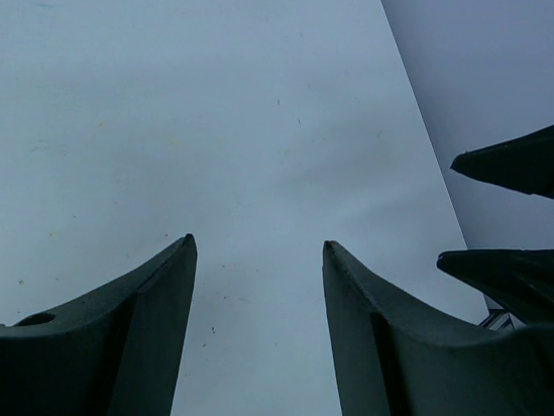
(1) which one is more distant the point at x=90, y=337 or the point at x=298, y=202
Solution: point at x=298, y=202
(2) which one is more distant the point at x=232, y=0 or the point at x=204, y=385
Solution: point at x=232, y=0
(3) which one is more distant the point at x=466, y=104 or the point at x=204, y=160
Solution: point at x=466, y=104
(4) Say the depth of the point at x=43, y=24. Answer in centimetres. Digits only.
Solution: 35.3
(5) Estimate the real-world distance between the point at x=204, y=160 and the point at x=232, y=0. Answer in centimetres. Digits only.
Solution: 21.6
